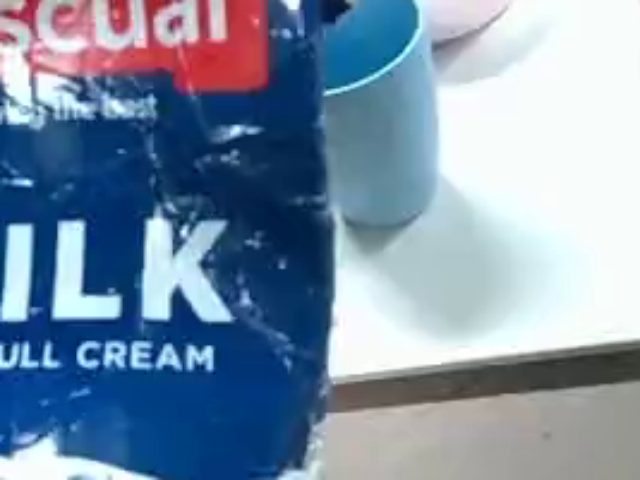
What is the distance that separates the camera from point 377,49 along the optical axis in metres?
0.45

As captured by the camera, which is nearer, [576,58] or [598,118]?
[598,118]

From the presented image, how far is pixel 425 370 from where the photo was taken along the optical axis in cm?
42.0

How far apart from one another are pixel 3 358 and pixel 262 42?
44 millimetres

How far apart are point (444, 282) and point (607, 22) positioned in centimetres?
18.1

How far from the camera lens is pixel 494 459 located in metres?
0.39

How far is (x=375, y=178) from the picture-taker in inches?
17.81

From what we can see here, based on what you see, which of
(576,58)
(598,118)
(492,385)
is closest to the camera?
(492,385)

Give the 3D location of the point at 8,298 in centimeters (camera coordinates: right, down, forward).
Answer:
(-3.4, 0.6, 9.9)

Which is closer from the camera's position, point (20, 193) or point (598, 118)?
point (20, 193)

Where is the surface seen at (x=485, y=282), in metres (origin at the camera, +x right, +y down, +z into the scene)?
(0.074, 0.020, 0.444)

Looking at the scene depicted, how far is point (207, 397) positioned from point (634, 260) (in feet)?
1.17

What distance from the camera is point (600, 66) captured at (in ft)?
1.67

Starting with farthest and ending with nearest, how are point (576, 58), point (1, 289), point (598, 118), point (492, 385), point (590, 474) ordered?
1. point (576, 58)
2. point (598, 118)
3. point (492, 385)
4. point (590, 474)
5. point (1, 289)

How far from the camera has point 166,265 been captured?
0.10m

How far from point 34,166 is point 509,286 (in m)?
0.36

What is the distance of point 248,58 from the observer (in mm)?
99

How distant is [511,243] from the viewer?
1.489 feet

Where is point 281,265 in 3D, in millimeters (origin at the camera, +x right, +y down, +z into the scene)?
(-4, 3, 102)

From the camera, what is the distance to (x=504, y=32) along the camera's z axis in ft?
1.81

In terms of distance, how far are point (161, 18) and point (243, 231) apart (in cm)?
2.4

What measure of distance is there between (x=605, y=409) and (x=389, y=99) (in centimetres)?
15.5

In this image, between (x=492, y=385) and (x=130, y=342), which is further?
(x=492, y=385)
